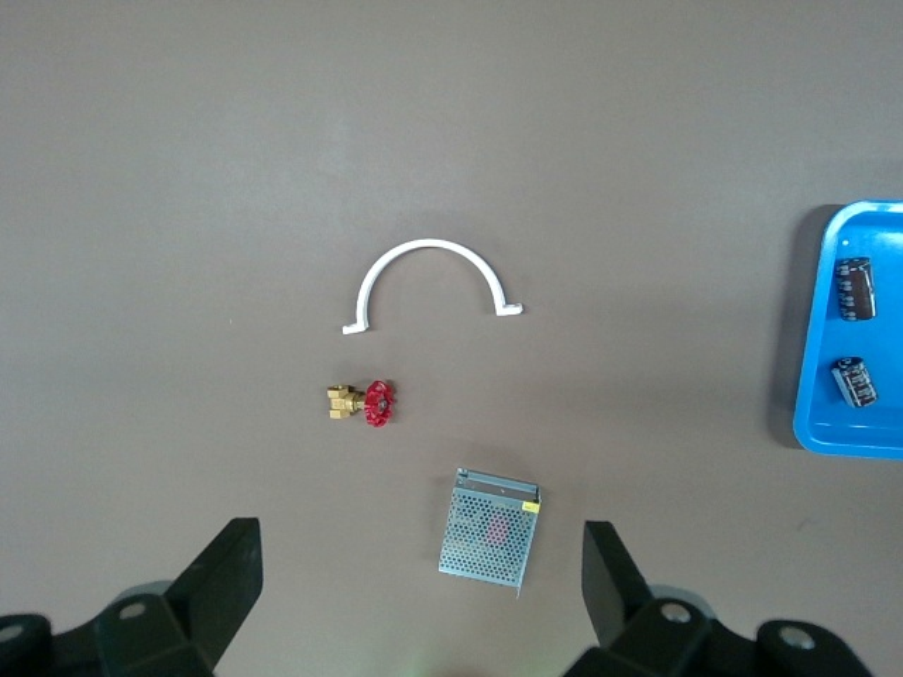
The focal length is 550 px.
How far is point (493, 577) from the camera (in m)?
0.647
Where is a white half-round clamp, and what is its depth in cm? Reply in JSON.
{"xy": [502, 309], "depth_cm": 58.7}
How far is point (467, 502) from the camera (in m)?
0.630
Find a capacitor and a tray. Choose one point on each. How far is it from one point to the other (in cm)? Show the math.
Capacitor: at (851, 374), depth ≈ 56.6 cm
Tray: at (867, 229), depth ≈ 55.7 cm
Difference across the image ≈ 15.0 cm
Depth difference = 56.6 − 55.7 = 0.9 cm
Distance = √(difference across the image² + depth difference²) = √(15.0² + 0.9²) = 15.0 cm
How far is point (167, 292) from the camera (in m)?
0.642
